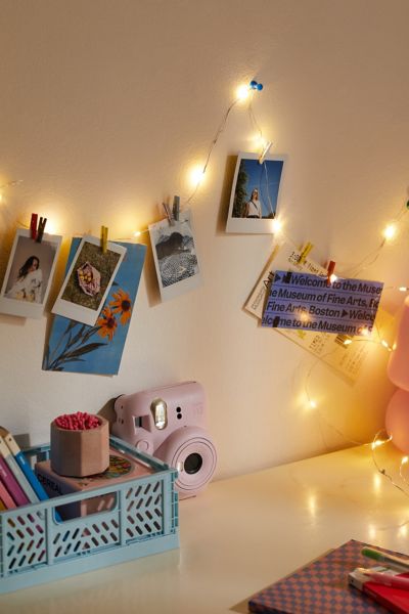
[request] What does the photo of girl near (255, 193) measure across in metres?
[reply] 0.05 m
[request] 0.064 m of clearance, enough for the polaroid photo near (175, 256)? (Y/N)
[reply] Y
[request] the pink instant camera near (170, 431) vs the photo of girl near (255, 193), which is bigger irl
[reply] The pink instant camera
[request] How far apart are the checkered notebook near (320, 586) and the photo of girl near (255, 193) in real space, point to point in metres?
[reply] 0.44 m
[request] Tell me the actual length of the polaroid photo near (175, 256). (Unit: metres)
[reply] 0.09 m
